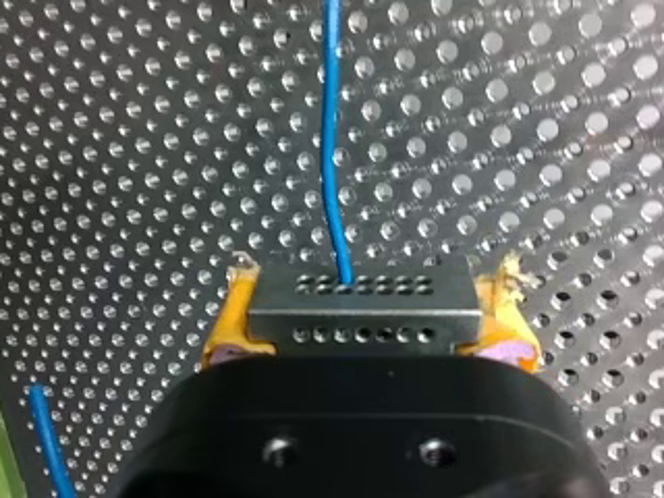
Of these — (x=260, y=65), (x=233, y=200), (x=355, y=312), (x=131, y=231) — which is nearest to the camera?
(x=355, y=312)

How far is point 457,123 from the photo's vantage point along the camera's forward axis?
28.4 cm

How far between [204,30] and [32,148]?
148 millimetres

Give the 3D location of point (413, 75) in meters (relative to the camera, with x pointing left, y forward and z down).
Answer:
(-0.038, 0.286, -0.080)

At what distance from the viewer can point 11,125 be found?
0.40 meters

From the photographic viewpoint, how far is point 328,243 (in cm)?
32.9

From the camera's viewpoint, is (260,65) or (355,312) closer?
(355,312)

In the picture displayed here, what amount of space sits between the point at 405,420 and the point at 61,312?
15.84 inches

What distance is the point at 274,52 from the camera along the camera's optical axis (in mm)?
310

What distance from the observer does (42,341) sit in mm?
447

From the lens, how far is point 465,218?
0.970 ft

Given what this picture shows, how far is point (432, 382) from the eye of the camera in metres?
0.08

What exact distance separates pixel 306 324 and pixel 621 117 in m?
0.20

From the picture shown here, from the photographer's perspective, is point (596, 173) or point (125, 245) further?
point (125, 245)

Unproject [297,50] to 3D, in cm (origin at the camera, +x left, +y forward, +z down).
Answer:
(1.7, 30.5, -9.6)

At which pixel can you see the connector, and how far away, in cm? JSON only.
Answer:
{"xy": [360, 324], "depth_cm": 11.0}

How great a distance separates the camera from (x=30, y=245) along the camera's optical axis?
42.3cm

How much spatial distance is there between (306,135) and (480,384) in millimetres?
247
